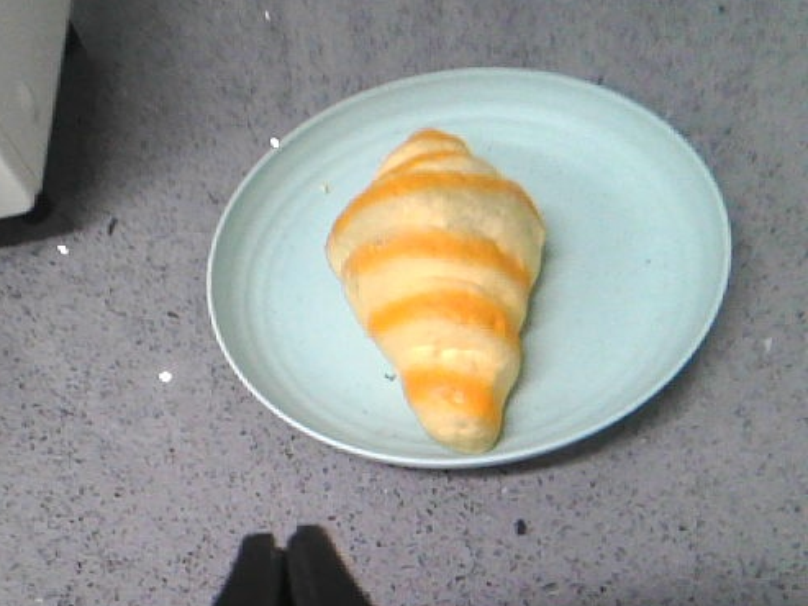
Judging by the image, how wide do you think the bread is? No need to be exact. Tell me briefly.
My estimate is 8 centimeters.

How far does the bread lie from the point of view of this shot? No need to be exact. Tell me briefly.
Roughly 29 centimeters from the viewpoint.

